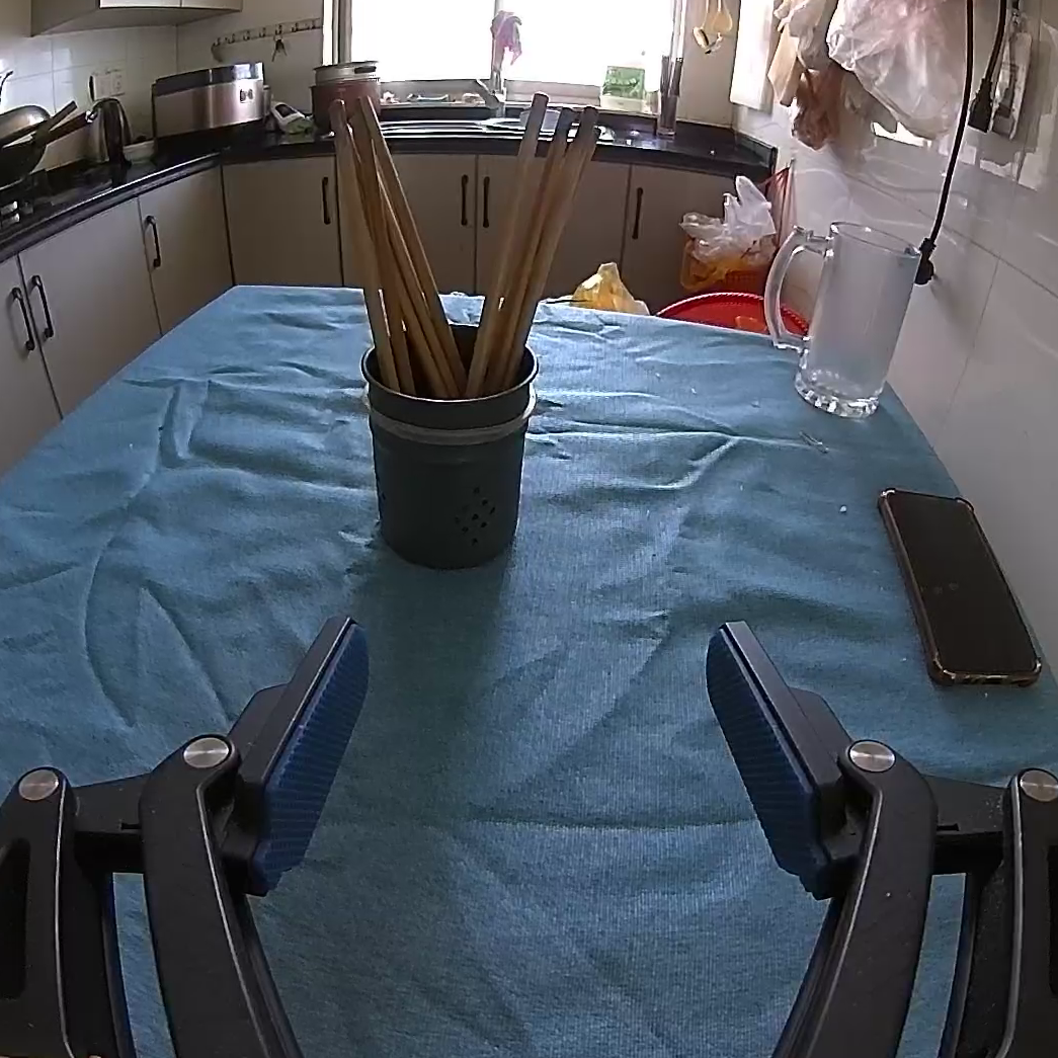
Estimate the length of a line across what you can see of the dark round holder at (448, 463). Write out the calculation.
Actual span ≈ 7.1 cm
Opposite edges: (373, 460), (522, 457)
Span in the image = √((522 − 373)² + (460 − 457)²) = 149 px
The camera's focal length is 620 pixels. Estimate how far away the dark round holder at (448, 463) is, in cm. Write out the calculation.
Distance from the camera = focal length × actual span ÷ span in the image = 620 × 7.1 ÷ 149 = 29.5 cm
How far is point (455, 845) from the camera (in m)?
0.197
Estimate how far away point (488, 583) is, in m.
0.309
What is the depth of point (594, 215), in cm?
142.0
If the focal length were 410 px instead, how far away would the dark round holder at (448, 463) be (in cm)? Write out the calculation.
Distance from the camera = focal length × actual span ÷ span in the image = 410 × 7.1 ÷ 149 = 19.5 cm
